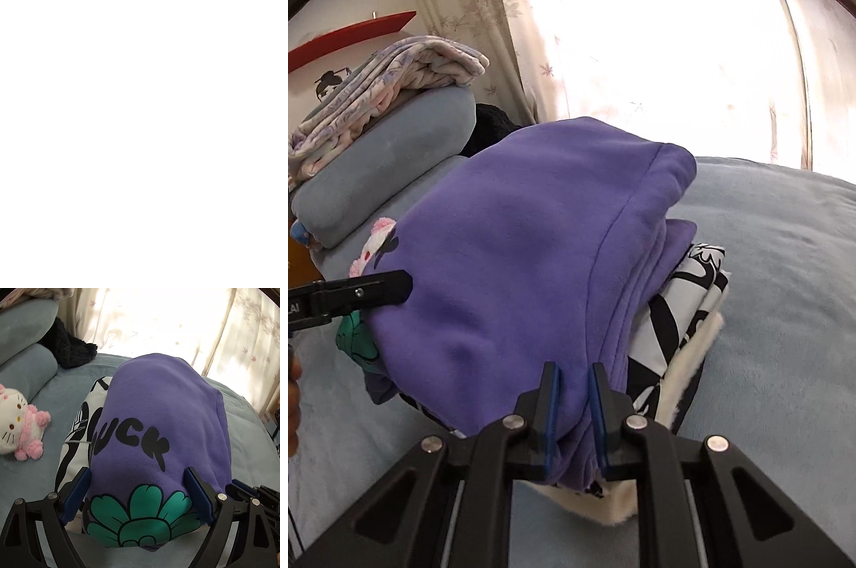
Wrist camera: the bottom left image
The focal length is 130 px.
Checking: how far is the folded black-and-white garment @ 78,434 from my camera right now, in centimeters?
Depth: 18.5 centimeters.
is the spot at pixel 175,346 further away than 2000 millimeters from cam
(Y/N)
N
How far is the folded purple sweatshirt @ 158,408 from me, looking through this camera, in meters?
It's roughly 0.126 meters from the lens.
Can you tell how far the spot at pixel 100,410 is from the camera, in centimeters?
Maybe 20.8 centimeters.
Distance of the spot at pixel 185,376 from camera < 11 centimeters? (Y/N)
N
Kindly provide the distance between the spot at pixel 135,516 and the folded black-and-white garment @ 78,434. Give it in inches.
roughly 5.8 inches
